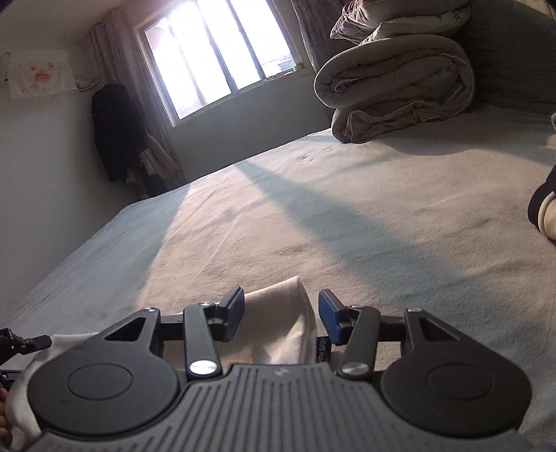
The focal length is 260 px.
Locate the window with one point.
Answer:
(215, 56)

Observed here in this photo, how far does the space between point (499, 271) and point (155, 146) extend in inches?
99.49

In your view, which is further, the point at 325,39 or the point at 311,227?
the point at 325,39

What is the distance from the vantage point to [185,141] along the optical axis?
228.6 cm

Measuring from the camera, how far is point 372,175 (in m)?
0.394

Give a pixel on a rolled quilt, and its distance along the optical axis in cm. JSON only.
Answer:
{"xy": [400, 90], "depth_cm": 59.7}

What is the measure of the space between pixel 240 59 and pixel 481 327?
258.4cm

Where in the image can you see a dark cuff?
(535, 204)

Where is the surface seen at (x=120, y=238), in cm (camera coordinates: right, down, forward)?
(-58.1, 2.8, 81.6)

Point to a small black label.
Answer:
[322,349]

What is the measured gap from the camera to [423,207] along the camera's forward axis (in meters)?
0.250

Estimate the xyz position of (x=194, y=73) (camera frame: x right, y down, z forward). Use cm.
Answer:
(-84.1, -153.9, 210.0)

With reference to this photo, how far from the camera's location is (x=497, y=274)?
13.5 centimetres

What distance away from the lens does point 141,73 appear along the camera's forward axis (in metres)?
1.922

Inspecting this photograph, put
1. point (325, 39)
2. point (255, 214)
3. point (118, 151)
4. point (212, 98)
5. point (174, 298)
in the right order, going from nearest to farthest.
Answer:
point (174, 298)
point (255, 214)
point (325, 39)
point (118, 151)
point (212, 98)

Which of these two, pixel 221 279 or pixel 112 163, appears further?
pixel 112 163

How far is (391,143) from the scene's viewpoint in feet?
1.723

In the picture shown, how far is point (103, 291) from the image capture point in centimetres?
42.3

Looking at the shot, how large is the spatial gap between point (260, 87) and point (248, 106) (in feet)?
0.698

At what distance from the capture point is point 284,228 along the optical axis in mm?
352

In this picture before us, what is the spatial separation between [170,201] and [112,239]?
0.313 m
